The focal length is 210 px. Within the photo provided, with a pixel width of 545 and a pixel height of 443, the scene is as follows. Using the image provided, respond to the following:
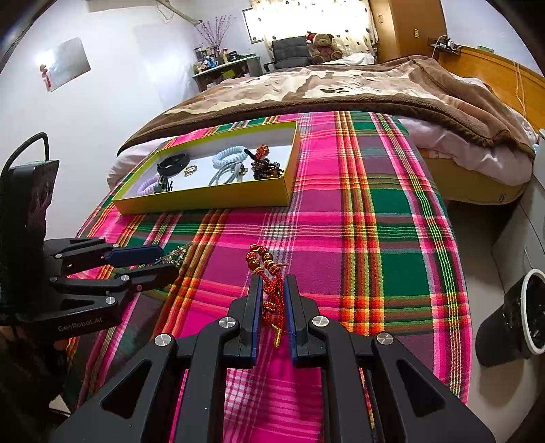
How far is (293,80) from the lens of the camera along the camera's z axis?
981mm

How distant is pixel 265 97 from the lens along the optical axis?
759 mm

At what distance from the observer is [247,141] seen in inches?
12.12

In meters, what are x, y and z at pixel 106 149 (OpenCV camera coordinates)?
(-1.244, -0.605, 1.140)

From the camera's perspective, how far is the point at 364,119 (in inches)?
11.90

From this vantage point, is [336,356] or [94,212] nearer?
[336,356]

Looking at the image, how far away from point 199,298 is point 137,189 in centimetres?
26.8

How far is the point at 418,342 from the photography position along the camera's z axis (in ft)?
0.305

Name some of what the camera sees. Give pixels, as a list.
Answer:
- red knotted cord (271, 295)

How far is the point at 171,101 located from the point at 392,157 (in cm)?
224.5

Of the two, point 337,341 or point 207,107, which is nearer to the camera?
point 337,341

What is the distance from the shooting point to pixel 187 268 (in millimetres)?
180

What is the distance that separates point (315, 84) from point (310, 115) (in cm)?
72.1

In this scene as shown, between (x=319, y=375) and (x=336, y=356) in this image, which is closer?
(x=336, y=356)

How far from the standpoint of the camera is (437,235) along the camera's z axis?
137mm

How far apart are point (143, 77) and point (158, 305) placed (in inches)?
83.32

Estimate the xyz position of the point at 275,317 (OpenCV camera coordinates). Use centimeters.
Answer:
(0.3, 5.2, 11.7)

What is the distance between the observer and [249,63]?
5.892 feet
